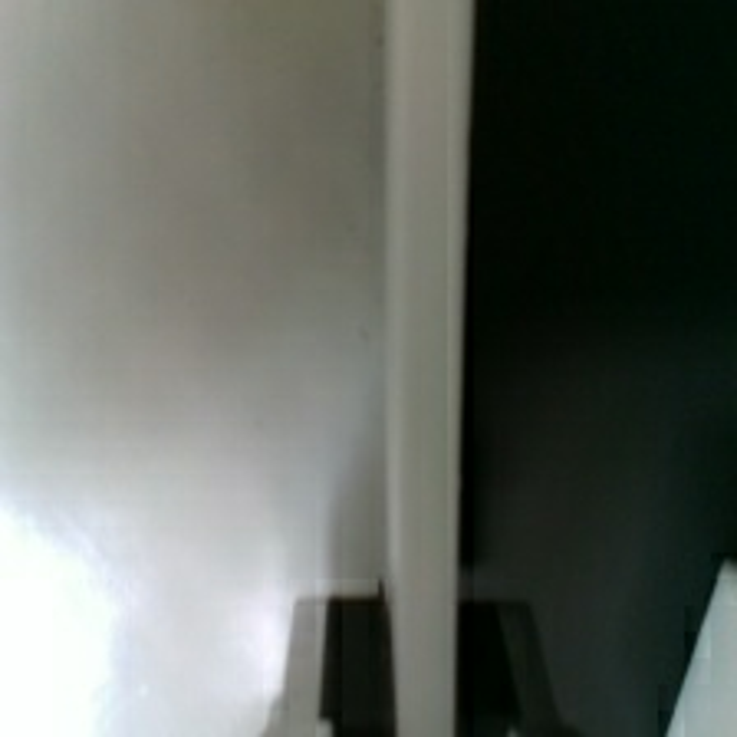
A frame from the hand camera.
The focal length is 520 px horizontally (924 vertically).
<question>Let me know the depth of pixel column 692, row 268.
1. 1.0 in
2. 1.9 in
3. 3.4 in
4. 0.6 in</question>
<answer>3</answer>
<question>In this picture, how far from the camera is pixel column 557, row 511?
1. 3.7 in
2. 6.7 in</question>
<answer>1</answer>
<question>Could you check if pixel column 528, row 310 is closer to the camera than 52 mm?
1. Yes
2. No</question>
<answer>2</answer>
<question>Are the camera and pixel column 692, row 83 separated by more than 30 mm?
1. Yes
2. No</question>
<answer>1</answer>
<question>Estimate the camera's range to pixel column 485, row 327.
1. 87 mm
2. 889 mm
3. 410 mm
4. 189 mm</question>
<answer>1</answer>
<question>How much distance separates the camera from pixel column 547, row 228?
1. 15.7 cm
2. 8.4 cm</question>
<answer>2</answer>
